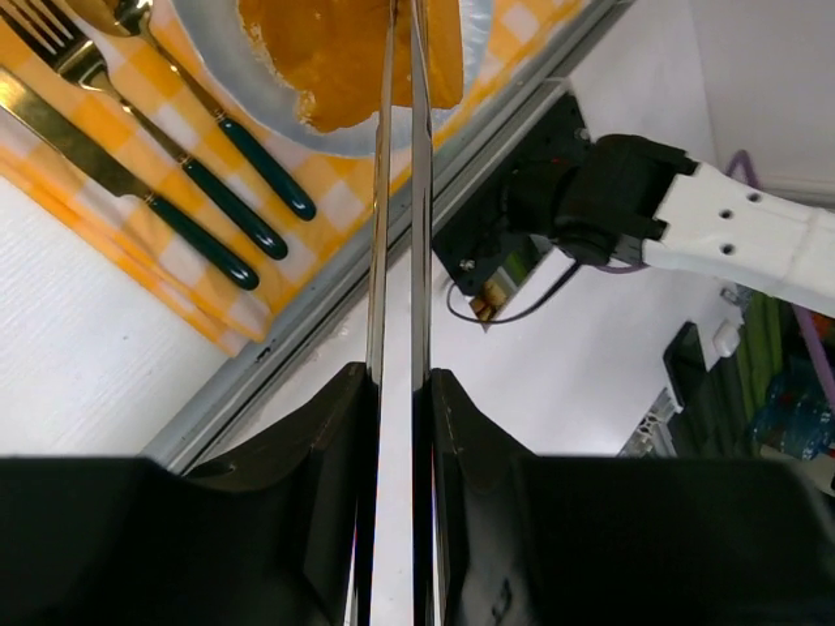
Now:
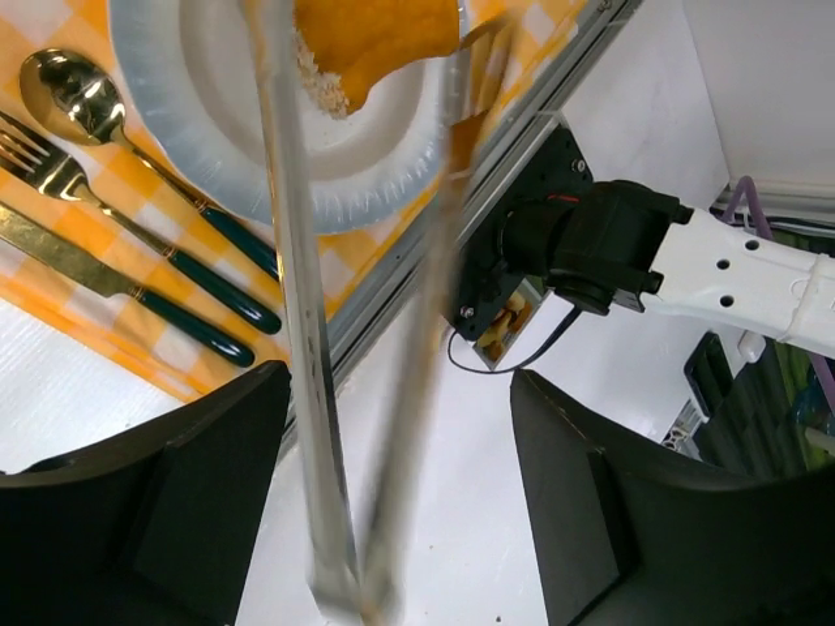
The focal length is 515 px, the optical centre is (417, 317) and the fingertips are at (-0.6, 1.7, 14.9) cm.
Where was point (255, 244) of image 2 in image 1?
[269, 164]
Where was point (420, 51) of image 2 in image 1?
out of view
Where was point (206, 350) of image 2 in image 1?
[211, 267]
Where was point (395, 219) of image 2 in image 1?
[407, 158]
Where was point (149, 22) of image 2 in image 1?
out of view
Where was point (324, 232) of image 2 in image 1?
[341, 154]
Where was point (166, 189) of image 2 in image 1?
[186, 93]
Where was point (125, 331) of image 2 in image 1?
[133, 235]
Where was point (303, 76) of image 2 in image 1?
out of view
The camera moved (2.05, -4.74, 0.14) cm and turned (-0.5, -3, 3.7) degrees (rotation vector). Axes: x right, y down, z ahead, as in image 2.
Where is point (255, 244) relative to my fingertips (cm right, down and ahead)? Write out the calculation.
Same point in image 1: (269, 164)
Lens distortion: small
Corrected for the turn = (269, 164) rotated by (0.5, 3, -3.7) degrees = (288, 170)
Disparity in y = 170 - 244 = -74 px
Pixels from centre = 170 - 317 = -147 px
Depth = (focal length * move down - pixels from centre * move ahead) / disparity = (515 * (-4.74) - (-147) * 0.14) / (-74) = (-2441.1 - (-20.58)) / (-74) = -2420.52 / (-74) = 32.7 cm
Right of the camera = (x - centre x) * depth / focal length = (255 - 417) * 32.7 / 515 = -10.3 cm
Down from the camera = (y - centre y) * depth / focal length = (244 - 317) * 32.7 / 515 = -4.6 cm
Offset = (right, down, depth) - fingertips = (-10.3, -4.6, 32.7) - (-0.6, 1.7, 14.9) = (-9.7, -6.3, 17.8) cm
Between the fingers? no
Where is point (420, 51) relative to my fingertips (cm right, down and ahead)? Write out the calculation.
Same point in image 1: out of view, so can't triangulate
Depth by eye: about 22.9 cm
Right of the camera: about 0.1 cm
Down from the camera: about -12.0 cm
Offset = (right, down, depth) - fingertips = (0.1, -12.0, 22.9) - (-0.6, 1.7, 14.9) = (0.7, -13.7, 8.0) cm
Between the fingers? no
